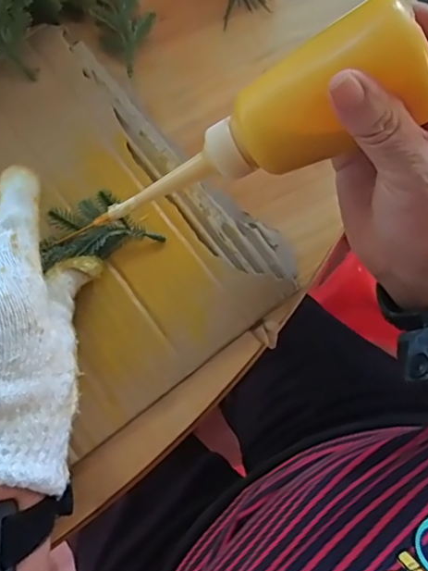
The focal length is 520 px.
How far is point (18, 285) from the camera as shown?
236mm

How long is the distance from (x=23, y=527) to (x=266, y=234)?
20.1 cm

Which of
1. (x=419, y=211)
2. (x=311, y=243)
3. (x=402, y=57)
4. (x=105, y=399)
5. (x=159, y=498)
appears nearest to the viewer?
(x=402, y=57)

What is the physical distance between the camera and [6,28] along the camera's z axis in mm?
318

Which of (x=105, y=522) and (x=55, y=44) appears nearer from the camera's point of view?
(x=55, y=44)

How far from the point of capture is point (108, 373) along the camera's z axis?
0.29 meters

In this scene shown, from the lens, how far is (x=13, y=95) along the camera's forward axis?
330 mm

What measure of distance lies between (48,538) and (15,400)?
3.10 inches

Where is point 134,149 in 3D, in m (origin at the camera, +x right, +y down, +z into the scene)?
(-0.051, -0.087, 0.325)

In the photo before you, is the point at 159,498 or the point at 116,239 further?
the point at 159,498

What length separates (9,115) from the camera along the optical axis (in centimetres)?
32.7

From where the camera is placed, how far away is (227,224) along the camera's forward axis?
0.32 m

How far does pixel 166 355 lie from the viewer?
11.64 inches

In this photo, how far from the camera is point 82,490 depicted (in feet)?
0.93

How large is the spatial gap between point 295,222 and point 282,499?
176 millimetres

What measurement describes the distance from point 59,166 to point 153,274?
3.73 inches

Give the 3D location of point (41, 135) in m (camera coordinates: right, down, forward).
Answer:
(-0.112, -0.097, 0.325)

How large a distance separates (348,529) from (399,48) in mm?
230

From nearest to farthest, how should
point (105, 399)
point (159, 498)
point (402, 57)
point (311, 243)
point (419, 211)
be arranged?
point (402, 57)
point (419, 211)
point (105, 399)
point (311, 243)
point (159, 498)

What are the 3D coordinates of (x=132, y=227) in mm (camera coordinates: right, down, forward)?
(-48, -35, 304)

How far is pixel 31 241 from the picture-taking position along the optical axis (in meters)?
0.25

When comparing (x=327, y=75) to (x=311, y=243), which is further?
(x=311, y=243)

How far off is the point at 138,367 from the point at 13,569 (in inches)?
4.29
